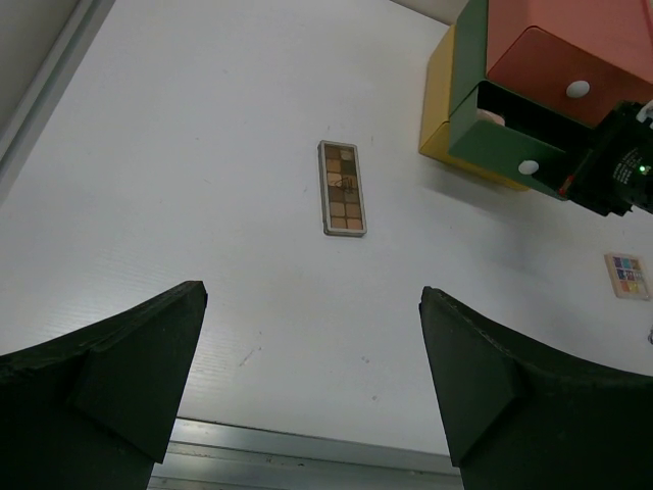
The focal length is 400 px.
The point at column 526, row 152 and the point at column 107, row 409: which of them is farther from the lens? The point at column 526, row 152
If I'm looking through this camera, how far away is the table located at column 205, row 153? 47.0 cm
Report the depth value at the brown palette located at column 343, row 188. 50.6 cm
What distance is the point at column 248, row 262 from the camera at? 43.8 cm
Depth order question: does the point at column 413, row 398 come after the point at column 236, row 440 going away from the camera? Yes
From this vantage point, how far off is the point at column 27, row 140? 41.5 cm
